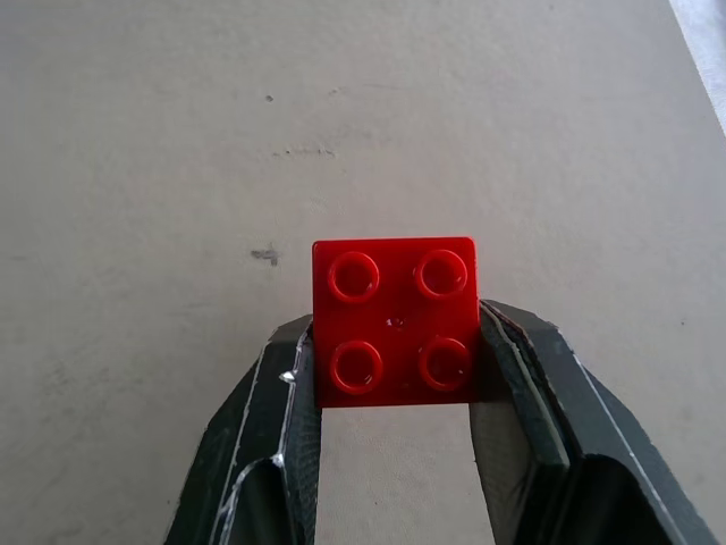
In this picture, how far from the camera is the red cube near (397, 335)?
The estimated depth of the red cube near (397, 335) from the camera is 8.2 cm.
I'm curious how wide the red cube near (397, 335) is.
A gripper closing on the red cube near (397, 335) needs an opening of about 3.0 cm.
